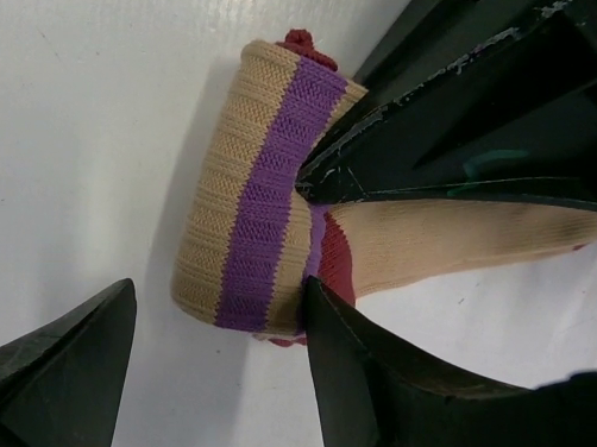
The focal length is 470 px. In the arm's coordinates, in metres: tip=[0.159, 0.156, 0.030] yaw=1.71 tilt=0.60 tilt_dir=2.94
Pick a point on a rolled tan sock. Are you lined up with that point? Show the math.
Rolled tan sock: pixel (255, 175)
Spot straight below the gripper: (217, 289)
Error right in the picture ≈ 0.009 m
Error up in the picture ≈ 0.038 m
Picture right, in the arm's axes = (cos(yaw), sin(yaw)) = (cos(1.71), sin(1.71)) = (-0.139, 0.990)
Picture up, in the arm's axes = (-sin(yaw), cos(yaw)) = (-0.990, -0.139)
Move = error right × picture right + error up × picture up = 0.009 × (-0.139, 0.990) + 0.038 × (-0.990, -0.139) = (-0.039, 0.004) m
Target = tip + move = (0.159, 0.156) + (-0.039, 0.004) = (0.120, 0.160) m
Length of the move = √((-0.039)² + 0.004²) = 0.039 m
Lined up (within 0.02 m)? 0.039 ≥ 0.02, so no
